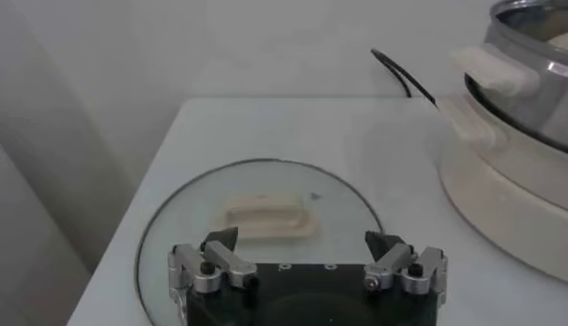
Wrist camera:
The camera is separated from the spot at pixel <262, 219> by 33cm.
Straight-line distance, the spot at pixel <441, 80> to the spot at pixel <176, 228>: 55cm.
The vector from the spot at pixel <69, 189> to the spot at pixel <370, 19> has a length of 70cm.
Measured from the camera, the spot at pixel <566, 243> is 29cm away.
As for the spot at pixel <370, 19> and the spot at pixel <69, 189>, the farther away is the spot at pixel <69, 189>.
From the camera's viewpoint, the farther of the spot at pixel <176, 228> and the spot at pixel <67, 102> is the spot at pixel <67, 102>.
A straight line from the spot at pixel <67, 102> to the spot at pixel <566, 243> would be 74cm long.
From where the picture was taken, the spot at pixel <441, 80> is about 61cm away.
